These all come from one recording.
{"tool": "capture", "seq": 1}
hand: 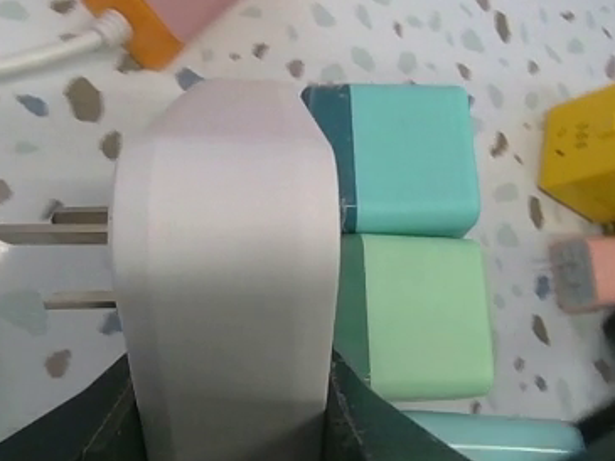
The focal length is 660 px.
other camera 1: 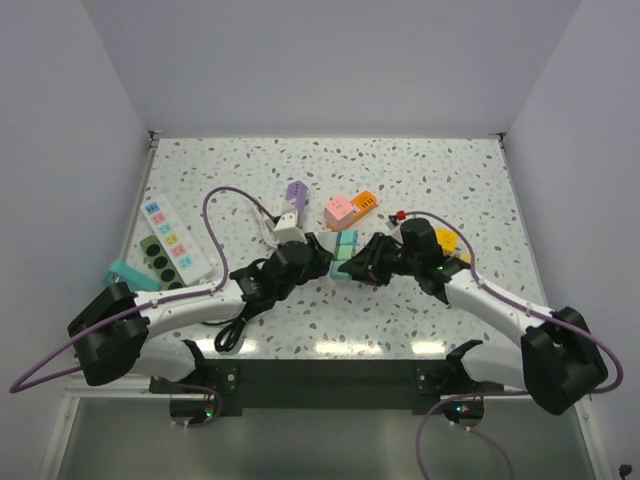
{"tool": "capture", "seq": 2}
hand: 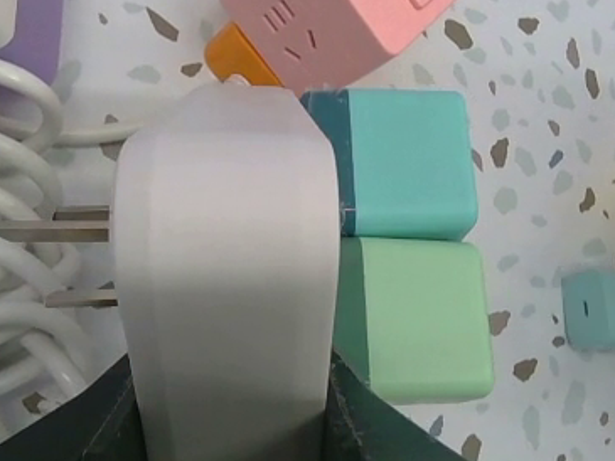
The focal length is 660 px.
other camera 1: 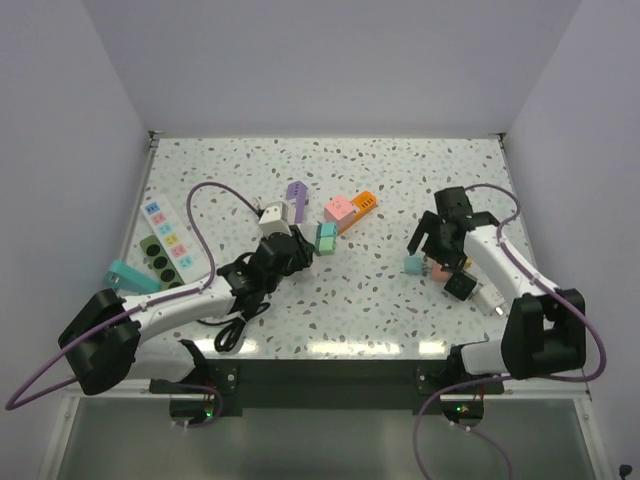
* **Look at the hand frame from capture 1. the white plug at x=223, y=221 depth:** 84 mm
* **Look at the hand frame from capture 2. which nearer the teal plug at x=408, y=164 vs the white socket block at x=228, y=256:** the white socket block
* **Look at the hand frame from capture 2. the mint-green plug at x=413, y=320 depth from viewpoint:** 160 mm
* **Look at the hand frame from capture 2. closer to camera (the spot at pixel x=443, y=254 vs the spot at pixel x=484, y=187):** the spot at pixel x=443, y=254
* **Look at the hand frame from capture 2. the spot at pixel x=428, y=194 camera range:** 169 mm
